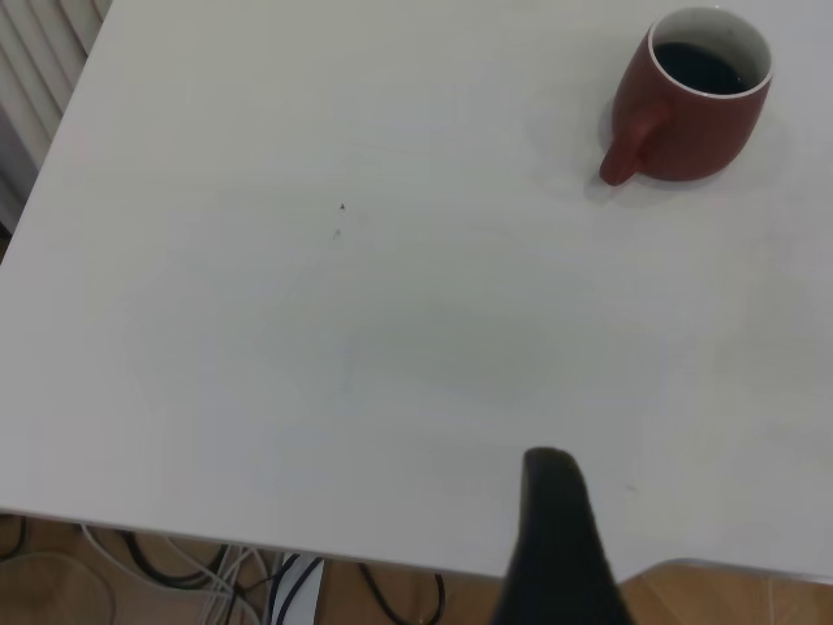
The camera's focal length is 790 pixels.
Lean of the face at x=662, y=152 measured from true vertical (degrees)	0
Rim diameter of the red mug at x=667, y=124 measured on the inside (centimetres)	7.5
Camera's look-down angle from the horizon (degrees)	65
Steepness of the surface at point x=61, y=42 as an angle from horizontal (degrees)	87
